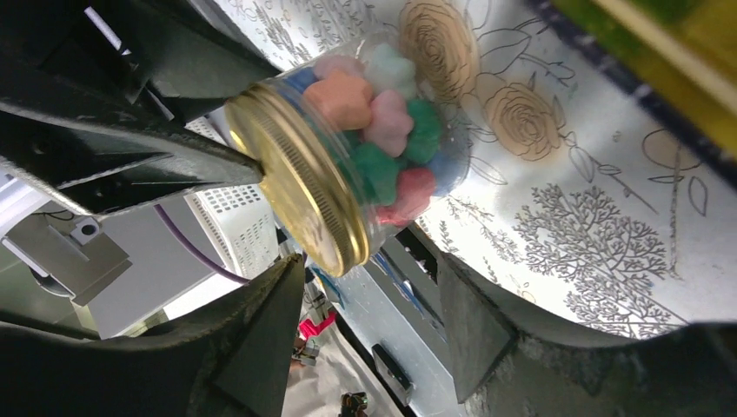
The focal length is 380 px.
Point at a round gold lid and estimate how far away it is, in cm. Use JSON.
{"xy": [305, 188], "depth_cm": 11.8}
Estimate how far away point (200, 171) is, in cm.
15.9
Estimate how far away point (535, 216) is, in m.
0.140
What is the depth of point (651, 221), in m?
0.103
